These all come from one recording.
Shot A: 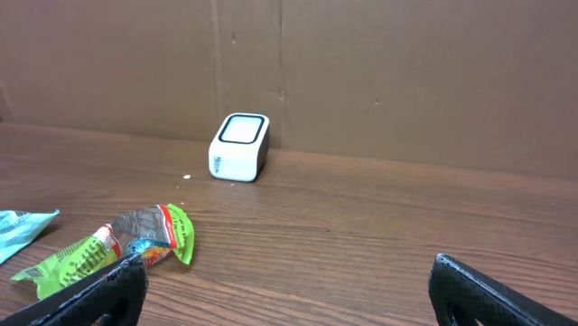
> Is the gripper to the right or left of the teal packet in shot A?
right
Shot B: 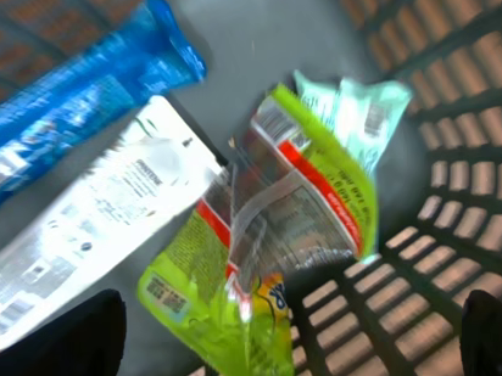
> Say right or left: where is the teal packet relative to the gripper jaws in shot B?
right
